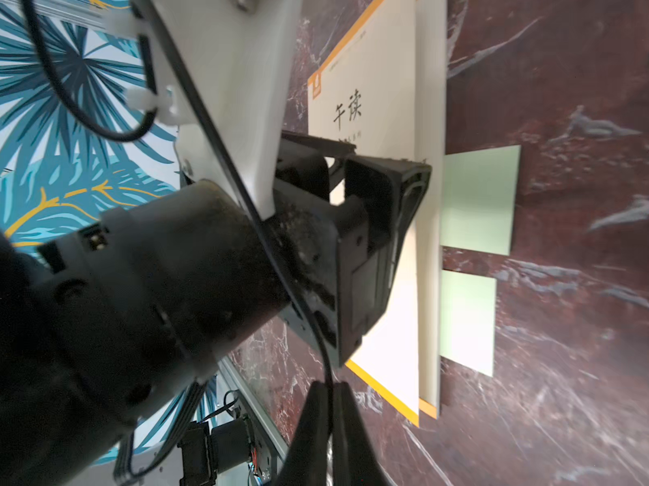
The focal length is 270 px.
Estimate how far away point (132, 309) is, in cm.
6.8
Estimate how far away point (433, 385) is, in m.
0.179
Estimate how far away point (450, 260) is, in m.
0.169
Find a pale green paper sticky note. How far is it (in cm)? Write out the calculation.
Position in the image: (480, 174)
Endpoints: (442, 193), (514, 200)
Apparent span = sqrt((514 - 442)**2 + (200 - 193)**2) = 72 px
Actual span ~ 3.9 cm
Depth = focal length * actual span / apparent span = 270 * 3.9 / 72 = 14.6 cm
